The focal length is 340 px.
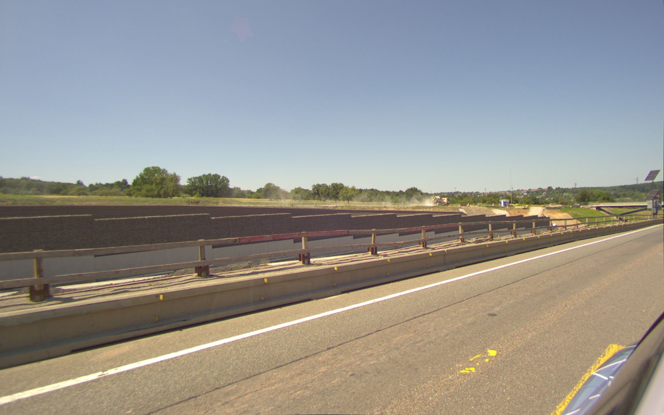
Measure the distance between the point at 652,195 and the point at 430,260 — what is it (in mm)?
51002

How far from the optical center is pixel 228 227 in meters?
36.5

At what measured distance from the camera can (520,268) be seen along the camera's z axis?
833 centimetres

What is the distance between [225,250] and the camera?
35.9 meters

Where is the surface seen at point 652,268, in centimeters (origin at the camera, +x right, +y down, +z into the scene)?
(776, 149, 820)

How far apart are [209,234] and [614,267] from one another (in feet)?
108

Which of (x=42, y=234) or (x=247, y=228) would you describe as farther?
(x=247, y=228)

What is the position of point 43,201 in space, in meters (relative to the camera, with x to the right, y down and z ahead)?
(-60.37, -0.51, 72.97)

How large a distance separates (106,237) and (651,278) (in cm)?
3413

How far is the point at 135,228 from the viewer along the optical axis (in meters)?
30.9

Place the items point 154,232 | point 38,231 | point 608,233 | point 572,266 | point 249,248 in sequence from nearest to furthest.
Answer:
point 572,266 → point 608,233 → point 38,231 → point 154,232 → point 249,248

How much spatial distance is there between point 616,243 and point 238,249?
3148 cm

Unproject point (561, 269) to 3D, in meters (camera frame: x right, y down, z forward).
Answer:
(5.54, 1.49, 8.12)

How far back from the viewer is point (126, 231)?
3050cm

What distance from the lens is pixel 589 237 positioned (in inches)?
693

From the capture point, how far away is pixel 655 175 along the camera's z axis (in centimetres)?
4284

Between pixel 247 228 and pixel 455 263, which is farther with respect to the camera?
pixel 247 228

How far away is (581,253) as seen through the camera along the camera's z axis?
11.0m

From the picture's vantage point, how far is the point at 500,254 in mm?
10610

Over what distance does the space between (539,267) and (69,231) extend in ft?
107

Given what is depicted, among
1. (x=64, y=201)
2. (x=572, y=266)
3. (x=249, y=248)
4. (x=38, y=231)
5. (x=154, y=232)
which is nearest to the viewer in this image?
(x=572, y=266)

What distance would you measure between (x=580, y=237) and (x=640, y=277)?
11058 millimetres

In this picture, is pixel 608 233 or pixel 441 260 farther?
pixel 608 233
